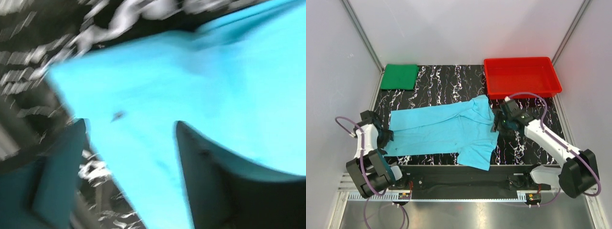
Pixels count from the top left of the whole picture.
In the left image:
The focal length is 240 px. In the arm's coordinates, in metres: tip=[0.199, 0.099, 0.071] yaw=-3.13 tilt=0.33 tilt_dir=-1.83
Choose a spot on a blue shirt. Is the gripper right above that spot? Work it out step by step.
Blue shirt: at (230, 87)
Where the gripper would land: (125, 80)
Offset right in the image ≈ 0.094 m
Offset up in the image ≈ -0.009 m
Image right, in the arm's axes = (cos(yaw), sin(yaw)) = (cos(-3.13), sin(-3.13)) = (-1.000, -0.012)
Image up, in the arm's axes = (-sin(yaw), cos(yaw)) = (0.012, -1.000)
Move = offset right × image right + offset up × image up = 0.094 × (-1.000, -0.012) + (-0.009) × (0.012, -1.000) = (-0.094, 0.008) m
New position = tip + move = (0.199, 0.099) + (-0.094, 0.008) = (0.105, 0.107) m
Distance to move = √((-0.094)² + 0.008²) = 0.094 m
Lined up (within 0.02 m)? 0.094 ≥ 0.02, so no
